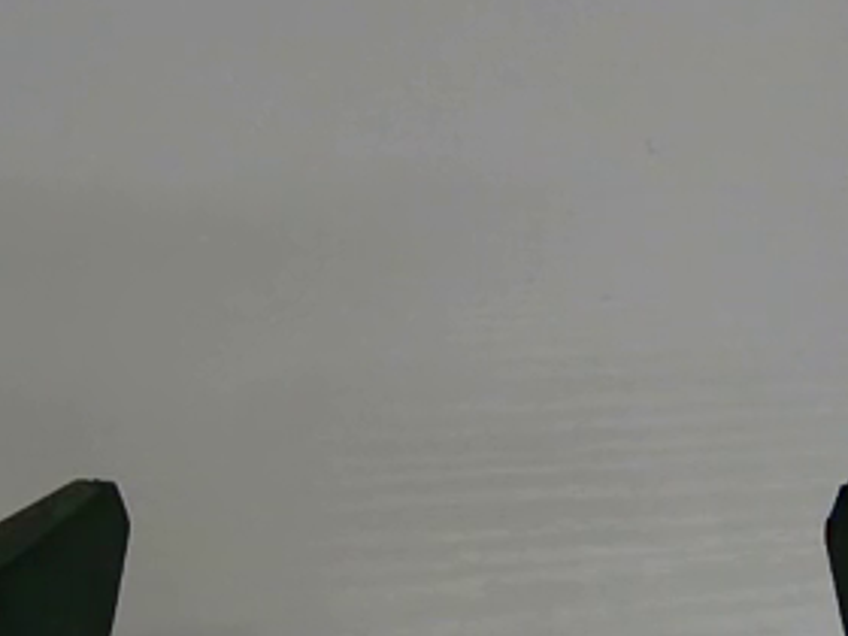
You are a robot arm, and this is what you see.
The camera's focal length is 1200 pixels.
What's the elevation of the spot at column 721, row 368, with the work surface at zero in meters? Measured up from the work surface, the spot at column 721, row 368 is at 0.000 metres.
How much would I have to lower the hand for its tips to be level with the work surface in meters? To bring its tips level with the work surface, the hand must descend 0.069 metres.
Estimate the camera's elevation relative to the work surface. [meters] The lens's height over the work surface is 0.213 metres.
